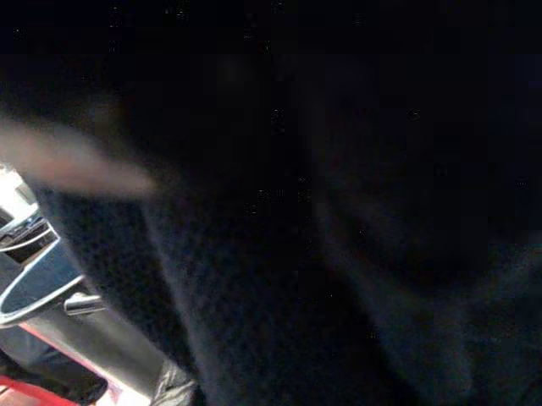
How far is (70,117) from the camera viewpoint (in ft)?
0.265

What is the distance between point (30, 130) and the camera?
8.3cm

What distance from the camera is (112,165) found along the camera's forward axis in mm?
79

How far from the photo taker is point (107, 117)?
0.079 metres

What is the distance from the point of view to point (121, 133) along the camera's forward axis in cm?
7.8

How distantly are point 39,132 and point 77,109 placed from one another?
0.013 m

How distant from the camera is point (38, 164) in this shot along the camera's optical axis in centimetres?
8.8

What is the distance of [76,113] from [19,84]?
12 mm

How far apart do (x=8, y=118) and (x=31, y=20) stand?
0.025m

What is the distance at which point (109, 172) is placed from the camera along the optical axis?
0.262 feet

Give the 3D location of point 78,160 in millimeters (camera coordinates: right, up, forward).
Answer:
(-49, 10, 86)

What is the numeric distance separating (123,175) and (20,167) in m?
0.034

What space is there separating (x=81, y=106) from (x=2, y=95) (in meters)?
0.016

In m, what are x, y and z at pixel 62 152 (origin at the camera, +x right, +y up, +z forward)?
(-0.053, 0.012, 0.086)

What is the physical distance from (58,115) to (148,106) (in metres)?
0.024

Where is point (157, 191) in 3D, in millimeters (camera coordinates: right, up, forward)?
(-24, 2, 72)

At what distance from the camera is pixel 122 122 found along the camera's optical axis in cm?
7.7

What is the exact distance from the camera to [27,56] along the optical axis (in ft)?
0.238
